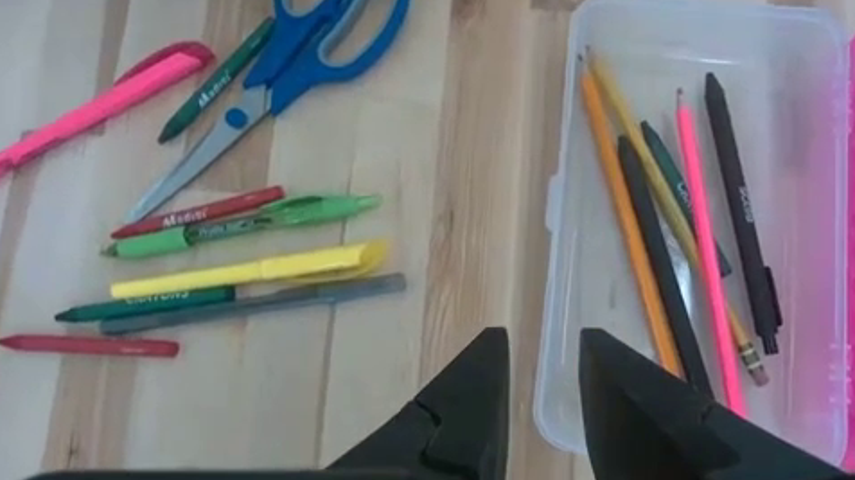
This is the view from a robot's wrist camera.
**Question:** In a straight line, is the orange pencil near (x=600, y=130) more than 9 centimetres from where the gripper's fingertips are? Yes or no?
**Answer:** Yes.

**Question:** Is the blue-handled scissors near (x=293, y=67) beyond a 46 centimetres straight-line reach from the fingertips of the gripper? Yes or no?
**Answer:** No.

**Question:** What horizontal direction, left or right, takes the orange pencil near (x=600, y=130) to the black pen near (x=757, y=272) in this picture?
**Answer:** Right.

